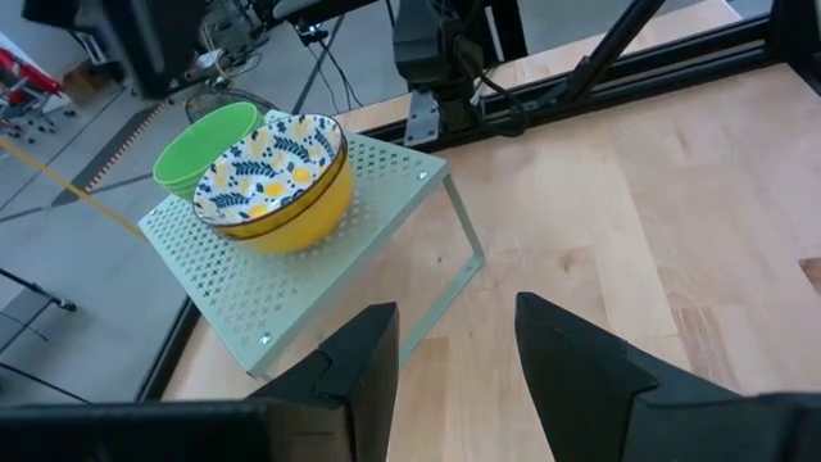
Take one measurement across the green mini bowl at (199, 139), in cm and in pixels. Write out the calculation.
True size ≈ 11.5 cm
Opposite edges: (165, 188), (244, 102)
Apparent size = √((244 − 165)² + (188 − 102)²) = 117 px
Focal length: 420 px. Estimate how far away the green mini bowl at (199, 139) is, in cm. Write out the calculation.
Distance from the camera = focal length × true size / apparent size = 420 × 11.5 / 117 = 41.3 cm
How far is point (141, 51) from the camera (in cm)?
19.3
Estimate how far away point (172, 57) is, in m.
0.200
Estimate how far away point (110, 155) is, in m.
3.567
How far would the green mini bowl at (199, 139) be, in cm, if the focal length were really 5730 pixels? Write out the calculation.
Distance from the camera = focal length × true size / apparent size = 5730 × 11.5 / 117 = 563.2 cm
